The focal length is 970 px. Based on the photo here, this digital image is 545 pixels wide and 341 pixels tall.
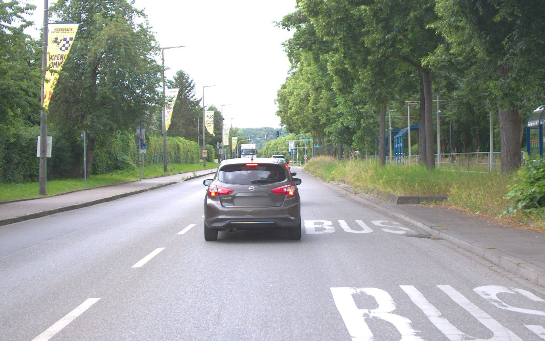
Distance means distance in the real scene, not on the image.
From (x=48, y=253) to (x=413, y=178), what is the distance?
606 inches

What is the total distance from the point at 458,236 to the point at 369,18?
15459 mm

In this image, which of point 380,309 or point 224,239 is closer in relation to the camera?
point 380,309

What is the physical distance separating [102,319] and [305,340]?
2.17 m

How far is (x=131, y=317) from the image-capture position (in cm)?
934

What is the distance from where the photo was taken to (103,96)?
5648cm

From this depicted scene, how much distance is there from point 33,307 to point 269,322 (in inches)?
106

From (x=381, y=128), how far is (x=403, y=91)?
1701cm

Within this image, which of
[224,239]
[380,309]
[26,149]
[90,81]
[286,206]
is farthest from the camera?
[90,81]

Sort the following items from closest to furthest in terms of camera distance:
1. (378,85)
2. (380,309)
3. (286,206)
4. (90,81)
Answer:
(380,309), (286,206), (378,85), (90,81)

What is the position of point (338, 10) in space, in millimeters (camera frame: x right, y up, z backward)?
(1821, 4203, -26229)

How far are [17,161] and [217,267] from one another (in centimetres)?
3538

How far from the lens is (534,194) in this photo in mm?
19105

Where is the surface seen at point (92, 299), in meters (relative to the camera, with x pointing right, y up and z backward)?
(-1.97, -1.45, -10.73)

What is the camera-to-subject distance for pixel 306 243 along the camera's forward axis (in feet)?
56.8

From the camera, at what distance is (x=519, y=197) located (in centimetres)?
2006

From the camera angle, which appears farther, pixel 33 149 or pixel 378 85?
pixel 33 149

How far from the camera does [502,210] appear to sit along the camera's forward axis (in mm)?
22239

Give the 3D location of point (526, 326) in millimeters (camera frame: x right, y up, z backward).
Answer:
(2303, -1425, -8756)

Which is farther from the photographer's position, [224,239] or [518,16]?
[518,16]

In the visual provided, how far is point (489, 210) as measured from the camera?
23.3 meters

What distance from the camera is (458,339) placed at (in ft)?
26.8

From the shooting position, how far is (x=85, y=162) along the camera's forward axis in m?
61.3
